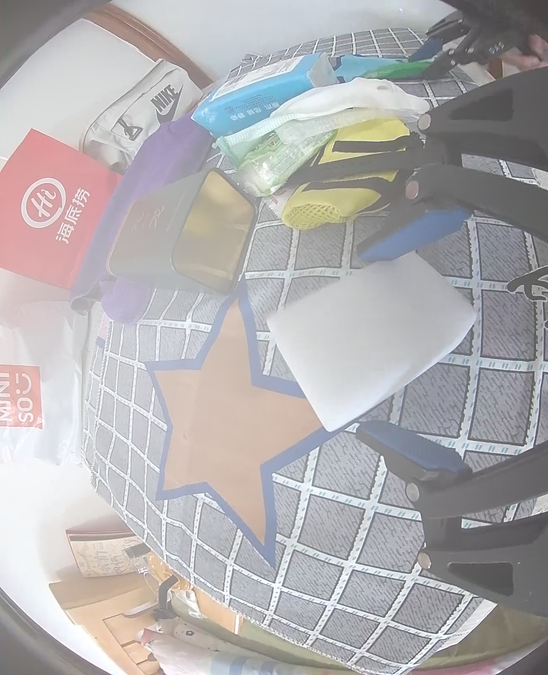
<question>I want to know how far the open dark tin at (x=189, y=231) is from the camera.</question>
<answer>Roughly 139 mm from the viewpoint.</answer>
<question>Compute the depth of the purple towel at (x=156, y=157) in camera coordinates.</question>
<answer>I'd estimate 330 mm.</answer>
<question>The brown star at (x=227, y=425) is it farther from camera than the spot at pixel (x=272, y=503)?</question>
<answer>yes</answer>
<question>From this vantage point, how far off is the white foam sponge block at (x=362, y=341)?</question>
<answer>106 mm, roughly.</answer>
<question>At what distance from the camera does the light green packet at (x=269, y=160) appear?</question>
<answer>Its depth is about 144 mm.</answer>
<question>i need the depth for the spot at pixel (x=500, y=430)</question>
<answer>94 mm.</answer>
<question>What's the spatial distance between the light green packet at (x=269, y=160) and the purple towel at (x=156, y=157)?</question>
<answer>It comes to 361 mm.</answer>
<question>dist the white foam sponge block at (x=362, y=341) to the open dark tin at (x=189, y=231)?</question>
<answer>118 mm</answer>
